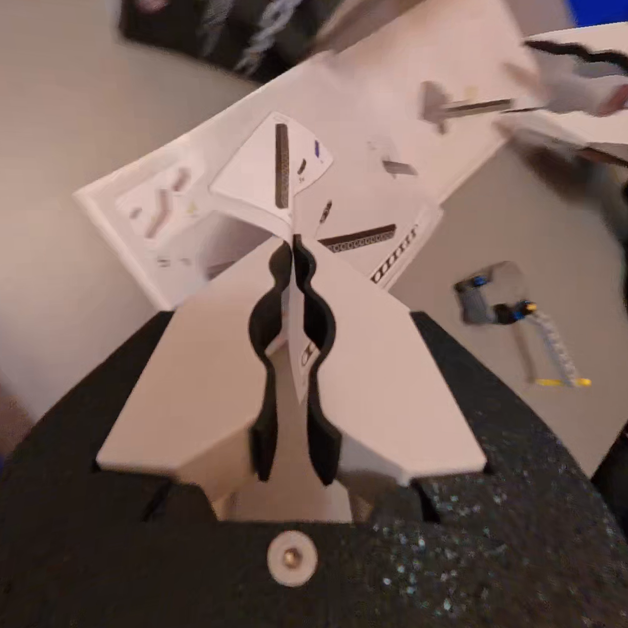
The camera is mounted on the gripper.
Taking point (130, 115) as the reference, the open instruction booklet seen at (413, 89) is farther away by 8.6 cm.
Point (465, 323) sits 32.2 cm from the camera.
The partly built grey lego assembly seen at (492, 308) has a depth from the camera of 29.4 cm.
